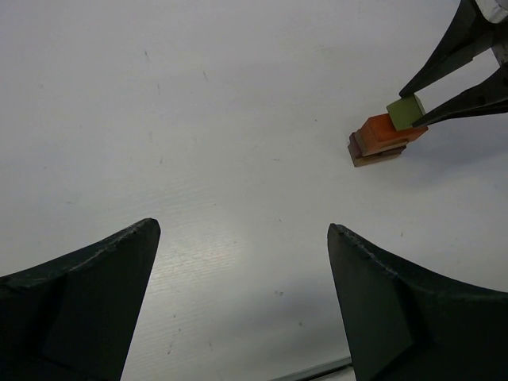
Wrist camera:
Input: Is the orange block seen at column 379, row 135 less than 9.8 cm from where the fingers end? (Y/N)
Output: N
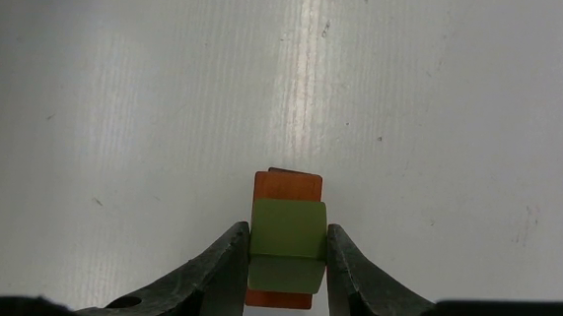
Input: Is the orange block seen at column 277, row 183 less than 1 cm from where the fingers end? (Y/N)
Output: N
